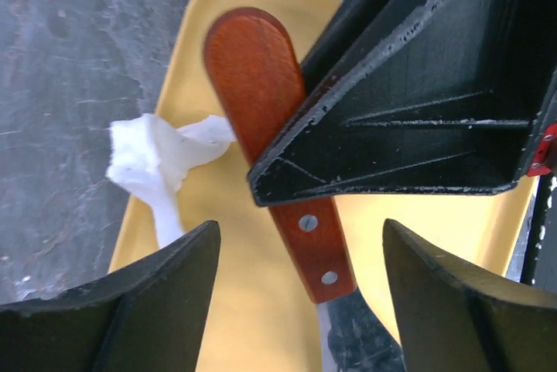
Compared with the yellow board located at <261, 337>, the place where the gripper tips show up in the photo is higher.
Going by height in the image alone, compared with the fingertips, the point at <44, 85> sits higher.
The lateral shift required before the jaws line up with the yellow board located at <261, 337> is 2.4 centimetres to the left.
